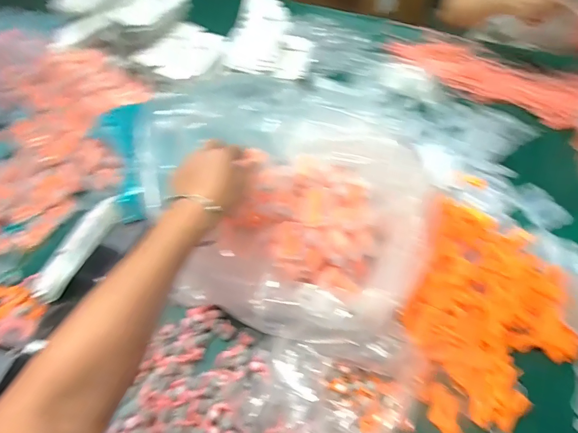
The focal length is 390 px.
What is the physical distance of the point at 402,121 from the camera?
736 millimetres

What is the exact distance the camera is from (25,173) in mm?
688

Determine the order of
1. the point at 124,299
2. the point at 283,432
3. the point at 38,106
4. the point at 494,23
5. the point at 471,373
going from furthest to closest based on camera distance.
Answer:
the point at 494,23
the point at 38,106
the point at 471,373
the point at 283,432
the point at 124,299

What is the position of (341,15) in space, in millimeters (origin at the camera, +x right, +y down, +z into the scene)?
(153, -580, 1133)

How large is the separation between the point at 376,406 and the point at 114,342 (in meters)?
0.314

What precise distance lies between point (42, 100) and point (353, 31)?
770 millimetres

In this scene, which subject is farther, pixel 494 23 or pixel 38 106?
pixel 494 23

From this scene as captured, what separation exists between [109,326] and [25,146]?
20.80 inches

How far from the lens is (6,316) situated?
549 mm

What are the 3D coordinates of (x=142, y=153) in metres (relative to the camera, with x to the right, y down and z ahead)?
(-0.183, -0.079, 0.488)

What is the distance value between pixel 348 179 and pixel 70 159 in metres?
0.501

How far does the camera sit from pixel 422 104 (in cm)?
79.4

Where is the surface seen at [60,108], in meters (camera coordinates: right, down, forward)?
(-0.449, -0.211, 0.768)

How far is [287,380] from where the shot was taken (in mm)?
420

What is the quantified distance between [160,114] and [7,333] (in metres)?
0.371

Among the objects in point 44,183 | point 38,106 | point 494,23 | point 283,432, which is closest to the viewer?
point 283,432

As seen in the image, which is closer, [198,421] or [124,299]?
[124,299]

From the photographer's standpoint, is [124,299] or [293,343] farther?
[293,343]

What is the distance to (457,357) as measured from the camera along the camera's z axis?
0.490 metres

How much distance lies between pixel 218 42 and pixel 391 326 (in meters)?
0.722

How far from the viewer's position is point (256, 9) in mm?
792

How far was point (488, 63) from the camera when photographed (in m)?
0.947

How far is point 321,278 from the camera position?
0.483m
